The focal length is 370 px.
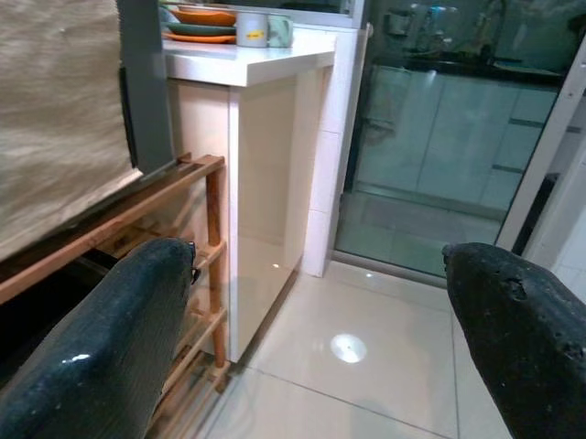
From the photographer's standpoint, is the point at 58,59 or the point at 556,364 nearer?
the point at 556,364

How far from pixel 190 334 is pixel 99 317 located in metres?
0.759

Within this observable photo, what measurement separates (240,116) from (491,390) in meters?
0.607

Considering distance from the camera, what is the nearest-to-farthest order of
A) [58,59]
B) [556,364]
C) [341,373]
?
[556,364] → [58,59] → [341,373]

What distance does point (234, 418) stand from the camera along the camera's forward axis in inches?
34.74

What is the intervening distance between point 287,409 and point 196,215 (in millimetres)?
549

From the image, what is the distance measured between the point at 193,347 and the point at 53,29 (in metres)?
0.621

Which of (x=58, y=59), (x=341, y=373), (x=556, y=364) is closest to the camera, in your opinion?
(x=556, y=364)

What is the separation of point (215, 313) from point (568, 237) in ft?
3.219

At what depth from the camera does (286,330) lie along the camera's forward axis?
1104 millimetres

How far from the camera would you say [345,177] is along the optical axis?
131.9cm

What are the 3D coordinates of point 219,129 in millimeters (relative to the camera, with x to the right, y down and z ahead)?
(-130, -152, 654)

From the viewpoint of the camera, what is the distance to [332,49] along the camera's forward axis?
3.170 feet

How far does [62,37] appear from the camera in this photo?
0.346 metres

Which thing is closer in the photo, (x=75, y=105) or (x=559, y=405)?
(x=559, y=405)

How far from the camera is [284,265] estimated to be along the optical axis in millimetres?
1084

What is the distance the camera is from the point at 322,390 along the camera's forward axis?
95.6 centimetres

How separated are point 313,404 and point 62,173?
802 millimetres

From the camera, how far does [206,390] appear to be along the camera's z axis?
89.9 cm

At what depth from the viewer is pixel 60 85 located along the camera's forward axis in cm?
35.6

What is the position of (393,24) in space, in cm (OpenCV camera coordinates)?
(29.0, -55.6, 107.7)

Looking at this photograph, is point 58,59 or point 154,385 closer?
point 154,385

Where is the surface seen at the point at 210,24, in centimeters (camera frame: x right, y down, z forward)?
(-19.8, -45.6, 88.4)
